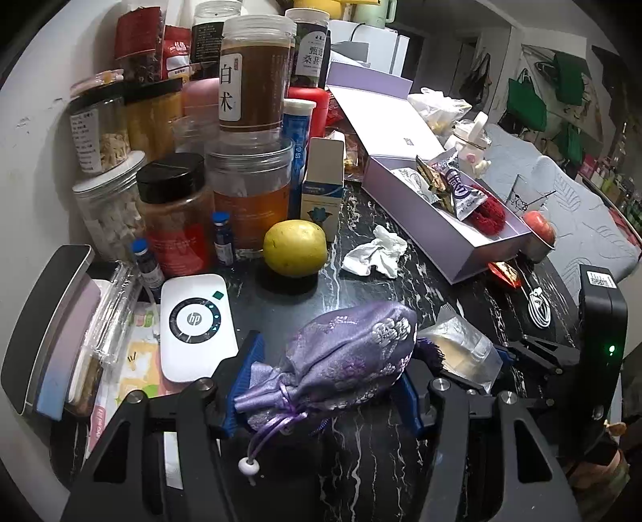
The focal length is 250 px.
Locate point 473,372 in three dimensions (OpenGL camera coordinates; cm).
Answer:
(11.0, -7.2, -14.1)

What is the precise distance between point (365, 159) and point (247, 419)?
0.383 meters

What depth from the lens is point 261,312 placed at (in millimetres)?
204

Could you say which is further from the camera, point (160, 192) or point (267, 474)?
point (160, 192)

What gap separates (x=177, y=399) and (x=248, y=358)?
0.110 ft

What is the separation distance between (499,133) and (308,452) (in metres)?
1.273

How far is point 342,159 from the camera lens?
208 mm

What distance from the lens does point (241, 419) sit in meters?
0.071

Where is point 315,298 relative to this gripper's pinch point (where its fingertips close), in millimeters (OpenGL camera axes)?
(-3, 10, -91)

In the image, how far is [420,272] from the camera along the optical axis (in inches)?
10.55

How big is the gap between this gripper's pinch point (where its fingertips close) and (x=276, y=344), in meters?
0.068

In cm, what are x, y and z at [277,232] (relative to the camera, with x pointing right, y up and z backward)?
(-3.6, 3.3, -20.4)

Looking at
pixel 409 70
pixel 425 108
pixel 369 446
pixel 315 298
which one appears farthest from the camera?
pixel 409 70

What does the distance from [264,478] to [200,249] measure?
0.597 feet

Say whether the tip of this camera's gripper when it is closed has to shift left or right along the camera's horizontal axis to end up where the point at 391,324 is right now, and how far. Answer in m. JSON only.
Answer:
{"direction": "right", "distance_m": 0.024}

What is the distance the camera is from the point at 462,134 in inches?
15.69

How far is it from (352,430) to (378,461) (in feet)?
0.105

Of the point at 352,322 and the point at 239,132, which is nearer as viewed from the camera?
the point at 352,322

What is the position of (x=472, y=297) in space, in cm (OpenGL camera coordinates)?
(18.1, -3.1, -25.2)

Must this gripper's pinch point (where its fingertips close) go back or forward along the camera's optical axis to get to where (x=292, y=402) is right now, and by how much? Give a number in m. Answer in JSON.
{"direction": "back", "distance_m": 0.058}

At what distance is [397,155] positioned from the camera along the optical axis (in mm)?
372

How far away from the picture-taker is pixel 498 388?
0.174 meters

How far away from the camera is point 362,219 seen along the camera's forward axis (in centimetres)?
32.4

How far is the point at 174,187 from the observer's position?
5.79 inches

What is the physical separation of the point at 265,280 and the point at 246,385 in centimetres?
15.1

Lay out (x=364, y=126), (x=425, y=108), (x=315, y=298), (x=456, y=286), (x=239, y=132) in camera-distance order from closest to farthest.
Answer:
(x=239, y=132)
(x=315, y=298)
(x=456, y=286)
(x=364, y=126)
(x=425, y=108)

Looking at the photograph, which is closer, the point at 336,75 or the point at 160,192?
the point at 160,192
